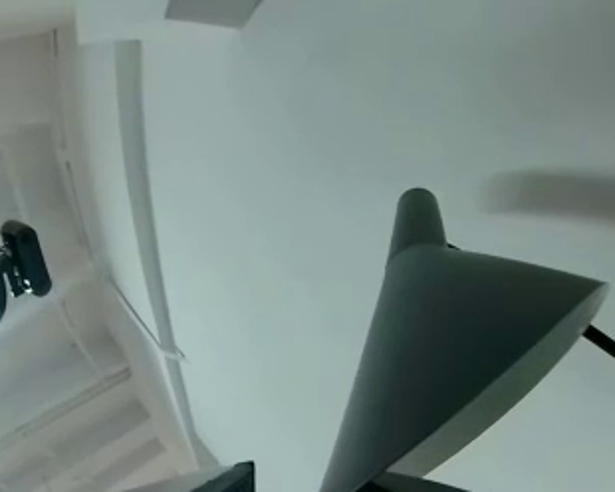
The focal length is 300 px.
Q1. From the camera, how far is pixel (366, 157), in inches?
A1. about 15.4 inches

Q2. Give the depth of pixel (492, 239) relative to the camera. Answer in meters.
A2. about 0.307 meters

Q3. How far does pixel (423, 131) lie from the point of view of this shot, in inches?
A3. about 13.0 inches

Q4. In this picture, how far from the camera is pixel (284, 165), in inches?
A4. about 19.3 inches

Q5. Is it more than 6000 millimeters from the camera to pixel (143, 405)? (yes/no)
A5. no

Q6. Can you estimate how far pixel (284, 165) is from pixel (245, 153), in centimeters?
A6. about 10.3 centimeters

